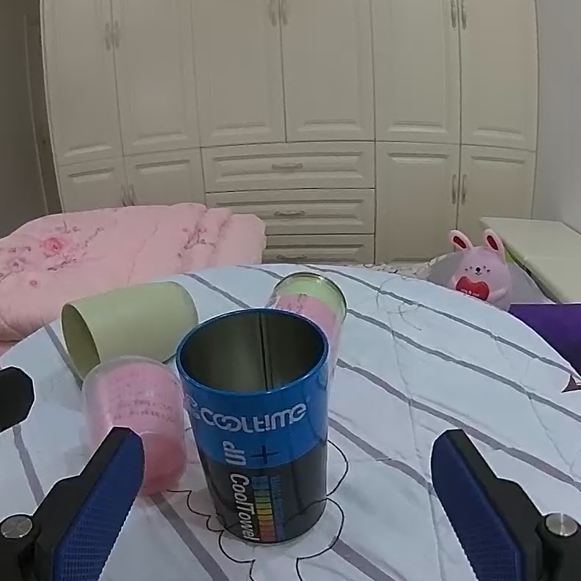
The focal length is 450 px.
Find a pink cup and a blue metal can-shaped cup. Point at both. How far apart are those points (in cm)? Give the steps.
Pink cup: pixel (137, 410), depth: about 24.1 cm
Blue metal can-shaped cup: pixel (258, 426), depth: about 17.3 cm
Difference across the image: about 7.3 cm
Depth difference = 24.1 - 17.3 = 6.8 cm
Straight-line distance = sqrt(difference across the image^2 + depth difference^2) = sqrt(7.3^2 + 6.8^2) = 10.0 cm
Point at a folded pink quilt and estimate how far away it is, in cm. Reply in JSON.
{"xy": [89, 264], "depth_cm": 108.0}
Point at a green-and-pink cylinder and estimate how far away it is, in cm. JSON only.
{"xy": [309, 300], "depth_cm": 33.3}
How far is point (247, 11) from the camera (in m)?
1.623
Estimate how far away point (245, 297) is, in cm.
48.6
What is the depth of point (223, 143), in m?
1.920
